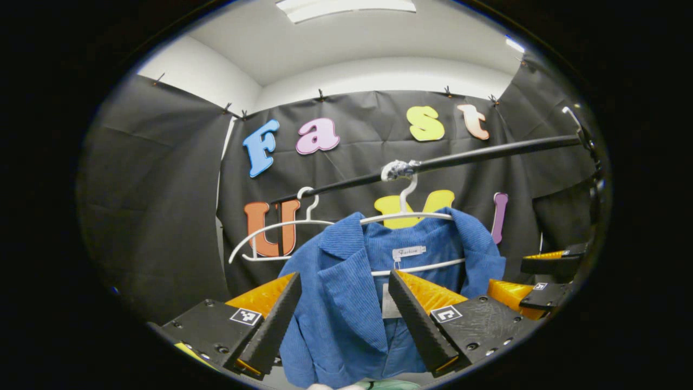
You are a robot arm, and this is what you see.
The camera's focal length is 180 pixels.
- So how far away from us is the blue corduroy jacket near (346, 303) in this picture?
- Approximately 7.6 inches.
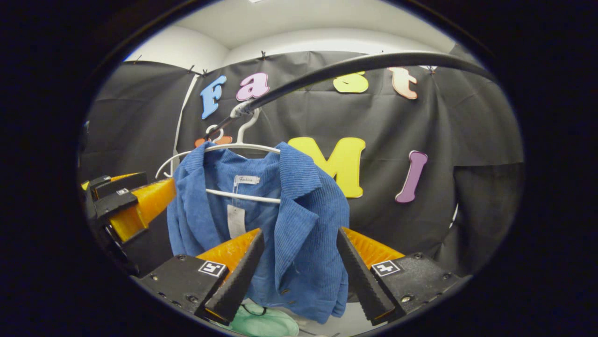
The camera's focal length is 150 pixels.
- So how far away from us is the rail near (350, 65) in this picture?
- Approximately 3.8 inches.
